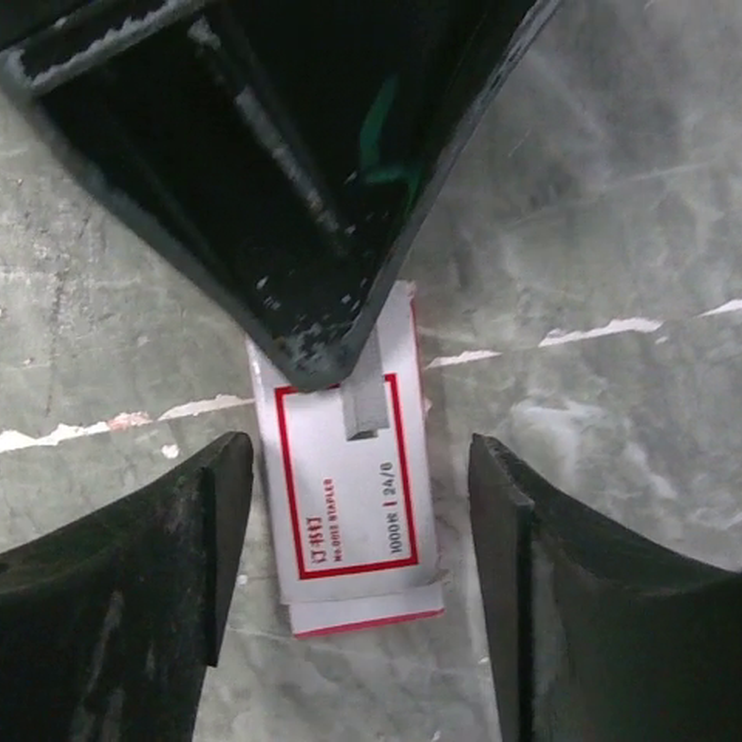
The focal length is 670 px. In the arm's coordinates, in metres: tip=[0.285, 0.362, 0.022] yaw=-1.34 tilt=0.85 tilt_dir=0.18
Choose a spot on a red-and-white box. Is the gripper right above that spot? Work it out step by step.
Red-and-white box: at (342, 436)
Where the gripper would land: (358, 451)
Error right in the picture ~ -0.004 m
Error up in the picture ~ 0.004 m
Picture right, in the arm's axes = (cos(yaw), sin(yaw)) = (cos(-1.34), sin(-1.34)) = (0.229, -0.973)
Picture up, in the arm's axes = (-sin(yaw), cos(yaw)) = (0.973, 0.229)
Move = error right * picture right + error up * picture up = -0.004 * (0.229, -0.973) + 0.004 * (0.973, 0.229) = (0.003, 0.005) m
Target = tip + move = (0.285, 0.362) + (0.003, 0.005) = (0.288, 0.367) m
Length of the move = sqrt(0.003**2 + 0.005**2) = 0.006 m
Lined up (within 0.02 m)? 0.006 < 0.02, so yes
